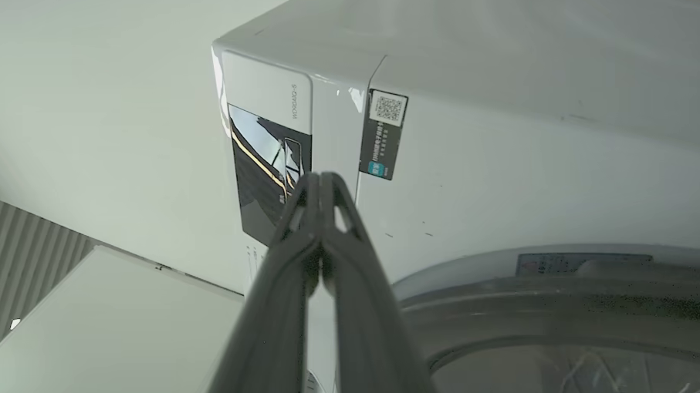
Of point [603, 206] and point [419, 231], which one is farther from the camera? Tell me briefly.
Answer: That would be point [419, 231].
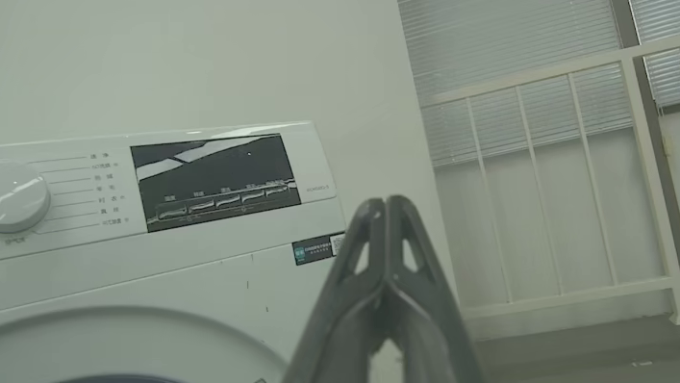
Of point [537, 186] and point [68, 338], which one is farther from the camera? Tell me briefly.
Answer: That would be point [537, 186].
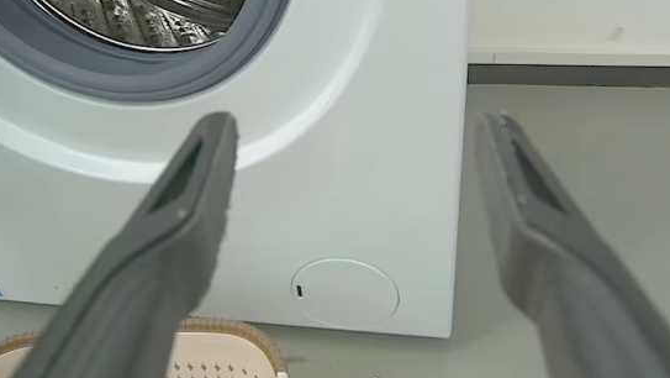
Of point [136, 336] and point [596, 58], which one is farther from the camera? Tell me briefly.
Answer: That would be point [596, 58].
